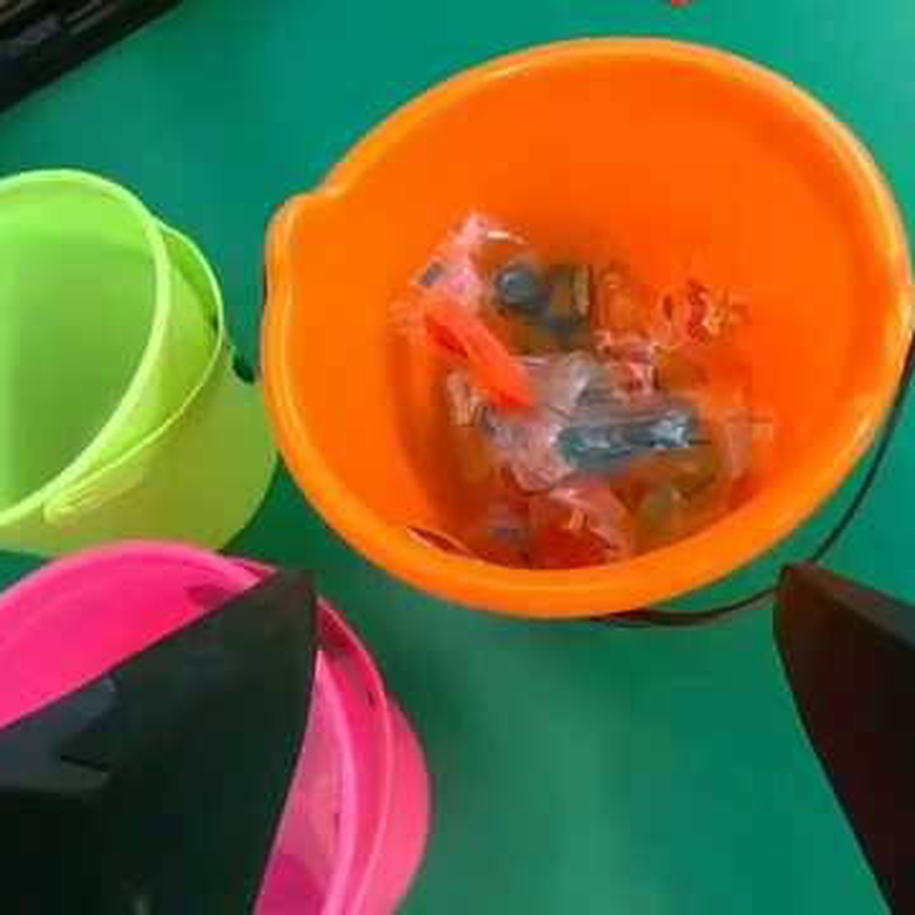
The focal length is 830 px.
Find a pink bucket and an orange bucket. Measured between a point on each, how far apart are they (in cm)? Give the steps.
Pink bucket: pixel (52, 634), depth: about 25.6 cm
Orange bucket: pixel (634, 148), depth: about 25.7 cm
Offset across the image: about 23.6 cm
Depth offset = 25.7 - 25.6 = 0.1 cm
Distance = sqrt(offset across the image^2 + depth offset^2) = sqrt(23.6^2 + 0.1^2) = 23.6 cm
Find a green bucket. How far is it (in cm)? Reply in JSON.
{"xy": [41, 423], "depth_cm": 37.3}
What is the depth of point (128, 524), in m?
0.287
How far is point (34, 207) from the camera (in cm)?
32.0
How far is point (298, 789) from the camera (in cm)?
30.7
